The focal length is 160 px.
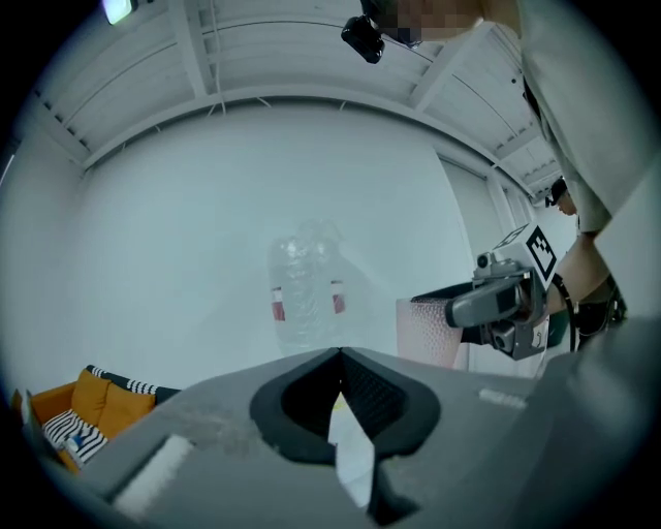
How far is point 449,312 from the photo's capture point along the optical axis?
4.47 inches

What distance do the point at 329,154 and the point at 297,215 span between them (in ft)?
1.837

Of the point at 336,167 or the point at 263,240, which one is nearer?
the point at 263,240

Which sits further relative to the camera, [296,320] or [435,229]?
[435,229]

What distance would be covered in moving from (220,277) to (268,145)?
0.949 m

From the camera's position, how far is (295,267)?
44.2 cm

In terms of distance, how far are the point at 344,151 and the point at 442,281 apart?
1.196 meters

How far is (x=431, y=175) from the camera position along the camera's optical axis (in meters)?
1.190

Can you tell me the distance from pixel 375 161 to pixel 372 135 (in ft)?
1.150

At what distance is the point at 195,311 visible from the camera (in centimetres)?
63.7

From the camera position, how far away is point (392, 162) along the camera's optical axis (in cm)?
109.8

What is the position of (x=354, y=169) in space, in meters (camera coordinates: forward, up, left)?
(0.994, 0.682, -0.144)

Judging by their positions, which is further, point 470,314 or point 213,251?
point 213,251

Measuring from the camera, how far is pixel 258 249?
30.20 inches

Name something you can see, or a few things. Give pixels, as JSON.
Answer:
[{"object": "cup", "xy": [426, 331]}]

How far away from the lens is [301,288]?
1.424ft

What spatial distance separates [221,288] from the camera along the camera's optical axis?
691 mm

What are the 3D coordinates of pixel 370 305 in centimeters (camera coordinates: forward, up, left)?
(83.6, -21.7, -19.9)
